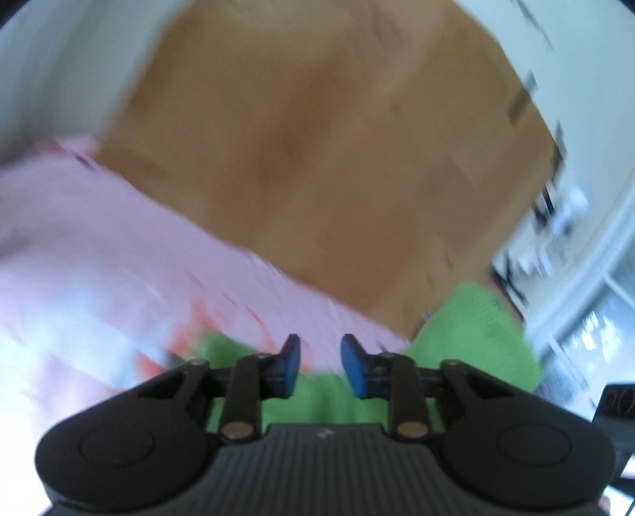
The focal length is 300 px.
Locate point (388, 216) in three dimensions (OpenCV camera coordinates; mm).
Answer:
(111, -98, 502)

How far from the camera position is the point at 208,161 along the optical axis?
0.407 meters

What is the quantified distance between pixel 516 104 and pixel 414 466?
61.8cm

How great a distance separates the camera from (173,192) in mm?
418

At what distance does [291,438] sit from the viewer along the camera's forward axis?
0.057 m

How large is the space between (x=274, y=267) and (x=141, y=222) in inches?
9.24

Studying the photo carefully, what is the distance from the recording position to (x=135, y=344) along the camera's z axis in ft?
0.670

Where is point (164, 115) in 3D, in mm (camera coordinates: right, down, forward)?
(-241, -237, 353)

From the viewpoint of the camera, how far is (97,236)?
0.251 meters

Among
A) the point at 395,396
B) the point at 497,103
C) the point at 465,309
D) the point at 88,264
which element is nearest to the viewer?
the point at 395,396

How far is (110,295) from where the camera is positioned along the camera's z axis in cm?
21.8

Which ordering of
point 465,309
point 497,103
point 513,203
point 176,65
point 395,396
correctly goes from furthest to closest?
point 513,203, point 497,103, point 176,65, point 465,309, point 395,396

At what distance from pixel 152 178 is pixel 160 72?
0.566 ft

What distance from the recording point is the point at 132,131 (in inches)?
13.71

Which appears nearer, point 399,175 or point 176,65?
point 176,65

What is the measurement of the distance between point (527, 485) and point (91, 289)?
0.301m

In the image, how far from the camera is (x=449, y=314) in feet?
0.503

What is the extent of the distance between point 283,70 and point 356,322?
0.439m

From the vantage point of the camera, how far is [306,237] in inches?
19.68

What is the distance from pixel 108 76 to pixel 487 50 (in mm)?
633

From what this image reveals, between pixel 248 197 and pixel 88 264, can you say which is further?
pixel 248 197

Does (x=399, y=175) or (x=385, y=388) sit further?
(x=399, y=175)

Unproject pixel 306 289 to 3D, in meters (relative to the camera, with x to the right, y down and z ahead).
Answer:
(-0.031, 0.030, 0.524)
